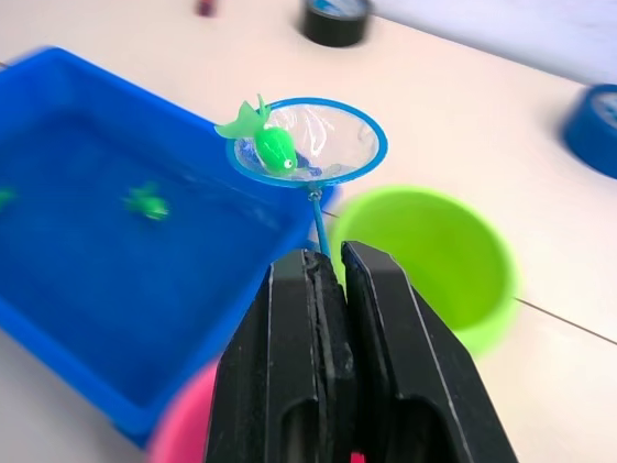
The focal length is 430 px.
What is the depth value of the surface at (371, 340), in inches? 2.5 in
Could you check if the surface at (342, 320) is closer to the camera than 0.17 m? yes
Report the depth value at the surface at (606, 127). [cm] 43.1 cm
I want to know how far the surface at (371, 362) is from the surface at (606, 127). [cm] 48.6 cm
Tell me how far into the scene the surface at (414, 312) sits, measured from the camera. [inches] 2.7 in
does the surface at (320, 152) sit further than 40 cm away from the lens no
